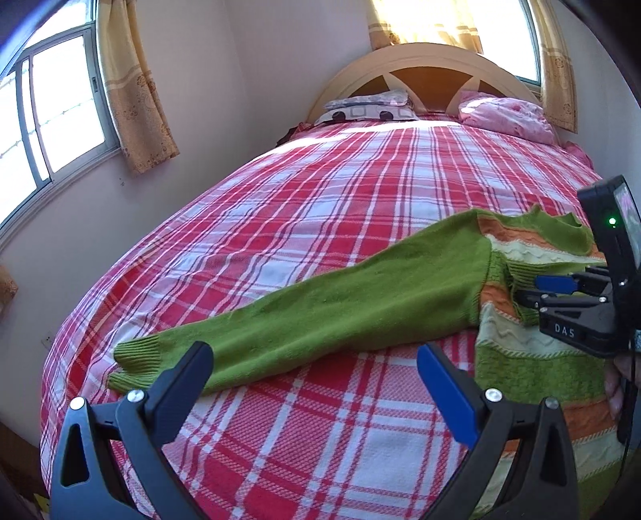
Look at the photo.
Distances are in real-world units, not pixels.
- d(the spot at (283,79), the spot at (148,199)): 136 centimetres
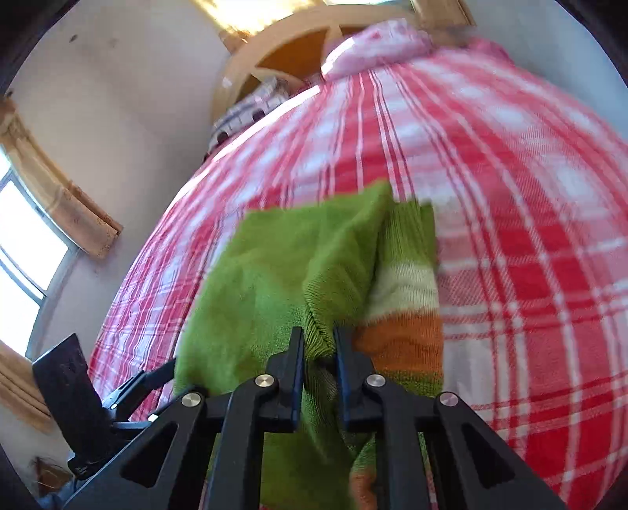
- d(the spot at (282,388), the spot at (410,295)): 10 centimetres
